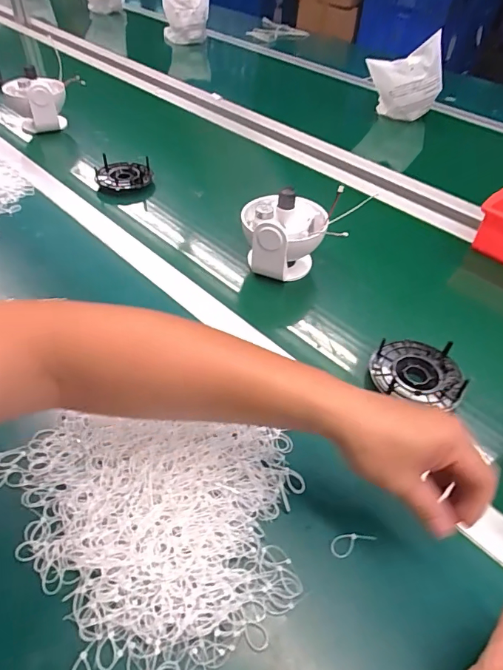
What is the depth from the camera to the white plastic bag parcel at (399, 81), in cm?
104.5
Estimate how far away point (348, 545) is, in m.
0.376
